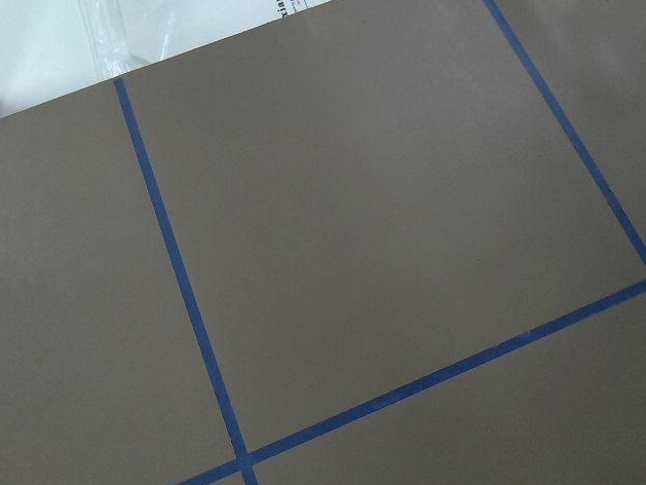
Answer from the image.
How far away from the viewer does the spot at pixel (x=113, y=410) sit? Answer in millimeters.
approx. 407 millimeters
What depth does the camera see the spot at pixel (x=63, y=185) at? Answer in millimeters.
approx. 466 millimeters
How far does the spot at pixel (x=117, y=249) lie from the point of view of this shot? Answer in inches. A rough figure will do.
approx. 18 inches
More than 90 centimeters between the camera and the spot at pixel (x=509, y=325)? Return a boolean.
false
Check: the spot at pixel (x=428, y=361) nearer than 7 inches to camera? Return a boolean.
false
